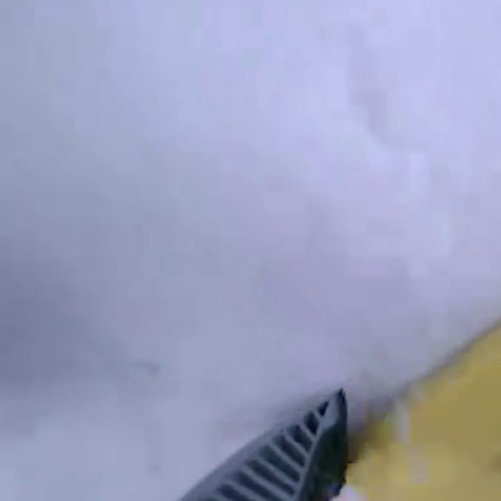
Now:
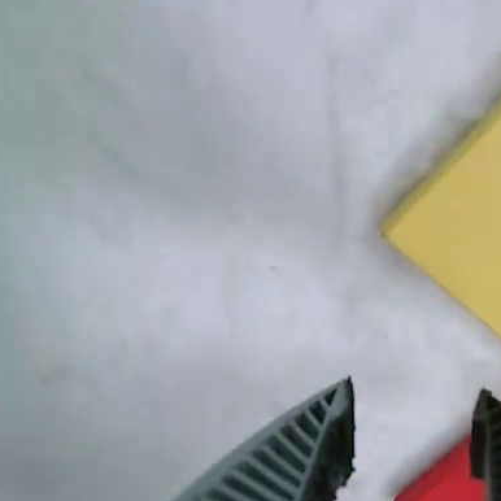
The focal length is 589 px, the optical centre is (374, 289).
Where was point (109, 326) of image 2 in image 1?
out of view
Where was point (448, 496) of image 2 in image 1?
out of view
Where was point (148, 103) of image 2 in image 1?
out of view
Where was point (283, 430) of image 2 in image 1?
on the gripper
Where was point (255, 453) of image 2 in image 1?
on the gripper
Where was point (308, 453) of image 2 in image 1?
on the gripper
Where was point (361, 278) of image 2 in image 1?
out of view
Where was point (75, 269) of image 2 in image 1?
out of view
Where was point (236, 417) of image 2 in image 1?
out of view
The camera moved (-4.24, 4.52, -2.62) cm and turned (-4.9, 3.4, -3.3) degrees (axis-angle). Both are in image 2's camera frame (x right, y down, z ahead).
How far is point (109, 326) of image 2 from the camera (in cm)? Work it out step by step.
Same point in image 1: out of view, so can't triangulate
Depth ≈ 16.8 cm
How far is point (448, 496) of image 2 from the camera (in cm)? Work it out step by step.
Same point in image 1: out of view, so can't triangulate
Depth ≈ 19.2 cm
